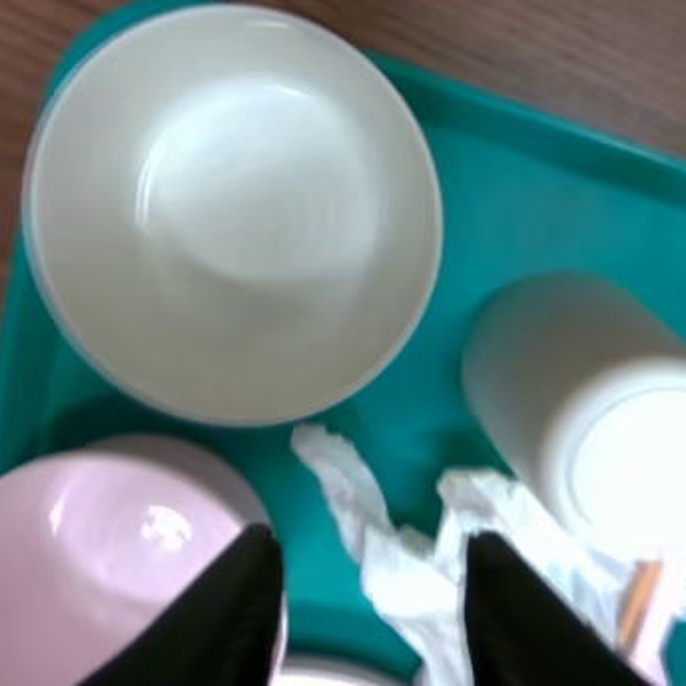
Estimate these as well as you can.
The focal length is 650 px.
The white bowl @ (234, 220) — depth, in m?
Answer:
Approximately 0.225 meters.
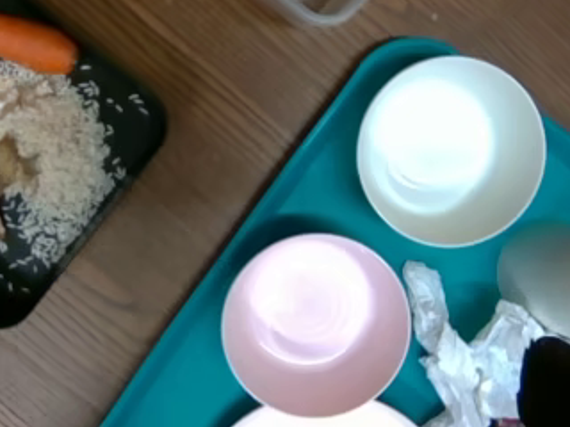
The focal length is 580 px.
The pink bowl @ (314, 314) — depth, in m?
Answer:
Approximately 0.408 meters.
